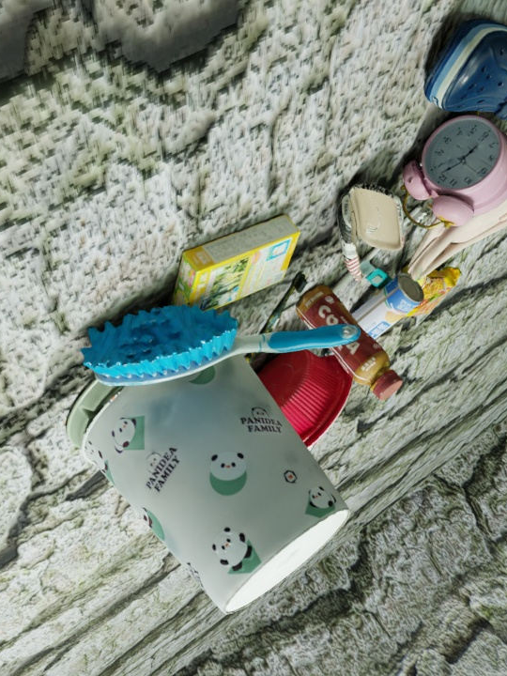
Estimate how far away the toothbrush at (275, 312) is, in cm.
114.9
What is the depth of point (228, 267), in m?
0.927
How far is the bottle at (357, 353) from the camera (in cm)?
115.8
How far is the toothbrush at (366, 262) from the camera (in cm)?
119.8
